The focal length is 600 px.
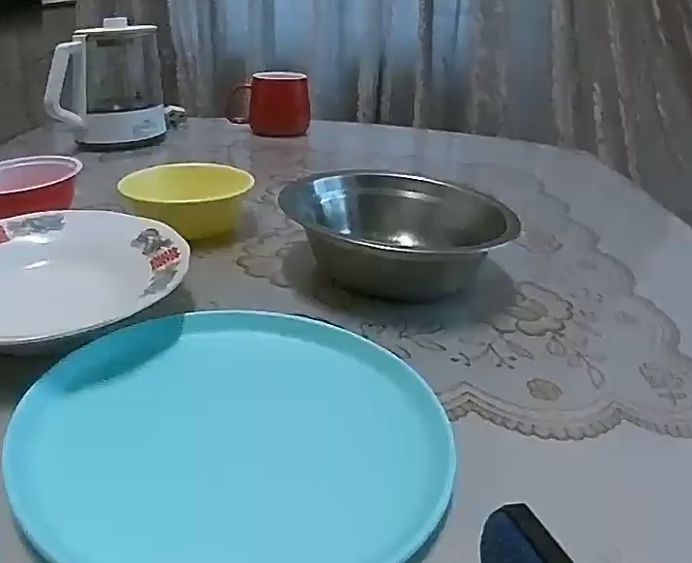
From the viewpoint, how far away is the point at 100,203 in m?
0.55

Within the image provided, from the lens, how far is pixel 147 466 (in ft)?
0.78

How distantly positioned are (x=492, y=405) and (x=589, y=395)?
0.07 m

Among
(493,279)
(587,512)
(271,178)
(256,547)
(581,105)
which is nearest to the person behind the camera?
(256,547)

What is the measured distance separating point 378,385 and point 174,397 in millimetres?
105

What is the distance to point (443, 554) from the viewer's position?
21.8cm

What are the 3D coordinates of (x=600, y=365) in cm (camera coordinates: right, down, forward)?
(16.6, 5.0, 35.6)

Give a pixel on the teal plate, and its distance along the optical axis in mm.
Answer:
(230, 458), 251 mm

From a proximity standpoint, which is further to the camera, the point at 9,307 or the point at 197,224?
the point at 197,224

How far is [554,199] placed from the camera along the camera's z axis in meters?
0.67

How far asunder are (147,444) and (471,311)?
0.24 meters

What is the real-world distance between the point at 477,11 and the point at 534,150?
1.12 metres

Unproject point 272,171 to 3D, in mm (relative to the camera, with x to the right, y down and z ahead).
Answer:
(-83, -127, 675)

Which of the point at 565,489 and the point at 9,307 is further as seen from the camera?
the point at 9,307

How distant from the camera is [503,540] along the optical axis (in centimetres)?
9.9

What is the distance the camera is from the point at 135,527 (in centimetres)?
20.8

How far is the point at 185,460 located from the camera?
24.6cm

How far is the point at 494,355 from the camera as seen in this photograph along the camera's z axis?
0.36 m
